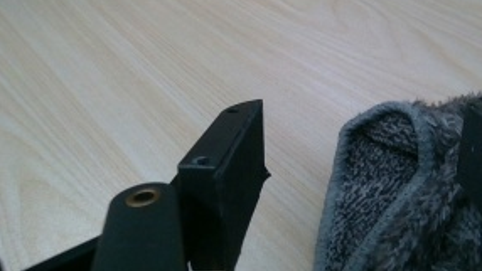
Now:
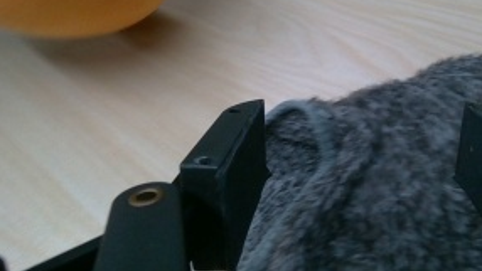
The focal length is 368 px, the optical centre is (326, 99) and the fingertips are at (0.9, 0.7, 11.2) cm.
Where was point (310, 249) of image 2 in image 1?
out of view
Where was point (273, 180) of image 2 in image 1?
[358, 185]
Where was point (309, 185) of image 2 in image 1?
[406, 198]
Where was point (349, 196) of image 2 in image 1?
[453, 216]
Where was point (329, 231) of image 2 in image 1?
[431, 254]
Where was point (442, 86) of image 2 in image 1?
out of view
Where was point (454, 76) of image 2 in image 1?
out of view
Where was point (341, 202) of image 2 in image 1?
[446, 223]
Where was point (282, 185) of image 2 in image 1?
[368, 192]
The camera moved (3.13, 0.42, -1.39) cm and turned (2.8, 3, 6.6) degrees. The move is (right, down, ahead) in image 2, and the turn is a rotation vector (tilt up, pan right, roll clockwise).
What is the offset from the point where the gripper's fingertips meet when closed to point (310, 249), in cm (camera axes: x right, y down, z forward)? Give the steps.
In image 1: out of view, so can't triangulate
Estimated depth: about 11.9 cm
Right of the camera = (x - centre x) * depth / focal length = (310 - 326) * 11.9 / 368 = -0.5 cm
Down from the camera = (y - centre y) * depth / focal length = (249 - 99) * 11.9 / 368 = 4.9 cm
From the fingertips = (right, down, depth) - fingertips = (-0.5, 4.9, 11.9) - (0.9, 0.7, 11.2) = (-1.4, 4.2, 0.7) cm
Between the fingers? no
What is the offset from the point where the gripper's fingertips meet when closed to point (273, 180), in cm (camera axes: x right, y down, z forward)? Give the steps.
In image 1: (358, 185)
Lens distortion: small
Without the rotation = (358, 185) rotated by (-2.8, -3, -6.6) degrees = (350, 201)
Parallax in x = 350 - 273 = 77 px
Pixels from centre = 350 - 326 = 24 px
Depth = (focal length * move right - pixels from centre * move ahead) / parallax = (368 * 3.13 - 24 * (-1.39)) / 77 = (1151.84 - (-33.36)) / 77 = 1185.2 / 77 = 15.4 cm
Right of the camera = (x - centre x) * depth / focal length = (273 - 326) * 15.4 / 368 = -2.2 cm
Down from the camera = (y - centre y) * depth / focal length = (180 - 99) * 15.4 / 368 = 3.4 cm
From the fingertips = (right, down, depth) - fingertips = (-2.2, 3.4, 15.4) - (0.9, 0.7, 11.2) = (-3.1, 2.7, 4.2) cm
Between the fingers? no
